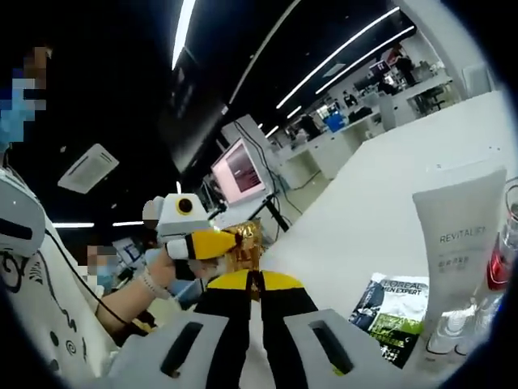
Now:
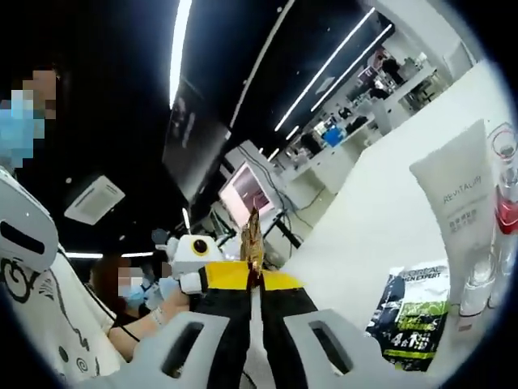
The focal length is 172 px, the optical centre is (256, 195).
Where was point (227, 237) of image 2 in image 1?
[217, 211]
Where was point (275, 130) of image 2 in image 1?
[277, 107]
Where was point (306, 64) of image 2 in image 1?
[317, 46]
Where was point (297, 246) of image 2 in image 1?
[285, 229]
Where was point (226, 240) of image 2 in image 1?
[216, 214]
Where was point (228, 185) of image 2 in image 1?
[221, 161]
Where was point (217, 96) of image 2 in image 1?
[221, 68]
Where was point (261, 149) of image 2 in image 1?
[260, 124]
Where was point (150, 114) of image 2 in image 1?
[151, 82]
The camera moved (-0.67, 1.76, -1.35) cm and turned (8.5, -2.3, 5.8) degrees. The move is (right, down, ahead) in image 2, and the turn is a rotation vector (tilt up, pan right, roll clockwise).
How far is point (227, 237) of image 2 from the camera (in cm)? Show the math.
In image 1: (217, 211)
Lens distortion: small
Corrected for the turn = (217, 211) rotated by (-8.5, 2.3, -5.8) degrees = (226, 241)
Disparity in y = 241 − 237 = 4 px, too small to triangulate
Depth by eye ≈ 132.1 cm
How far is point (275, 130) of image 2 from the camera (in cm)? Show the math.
In image 1: (277, 107)
Lens distortion: too large to triangulate
Depth by eye ≈ 535.8 cm
